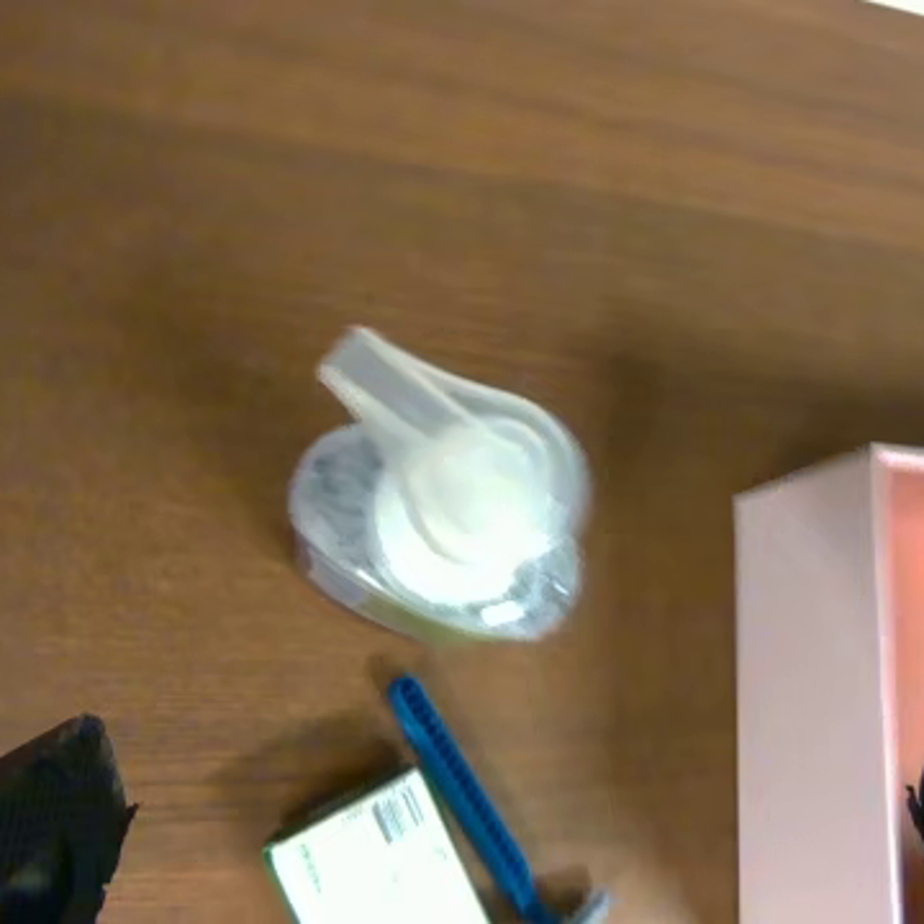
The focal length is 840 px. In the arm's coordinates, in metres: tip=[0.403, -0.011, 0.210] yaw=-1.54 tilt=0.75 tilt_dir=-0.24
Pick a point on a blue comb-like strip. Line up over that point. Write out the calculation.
Blue comb-like strip: at (427, 732)
Spot straight below the gripper: (375, 706)
Gap right in the image ≈ 0.018 m
Gap up in the image ≈ -0.009 m
Image right, in the arm's axes = (cos(yaw), sin(yaw)) = (cos(-1.54), sin(-1.54)) = (0.031, -1.000)
Image up, in the arm's axes = (-sin(yaw), cos(yaw)) = (1.000, 0.031)
Move = gap right × image right + gap up × image up = 0.018 × (0.031, -1.000) + (-0.009) × (1.000, 0.031) = (-0.008, -0.018) m
New position = tip + move = (0.403, -0.011) + (-0.008, -0.018) = (0.395, -0.029) m
Distance to move = √((-0.008)² + (-0.018)²) = 0.01970 m
Lined up before moving (within 0.02 m)? 0.01970 < 0.02, so yes
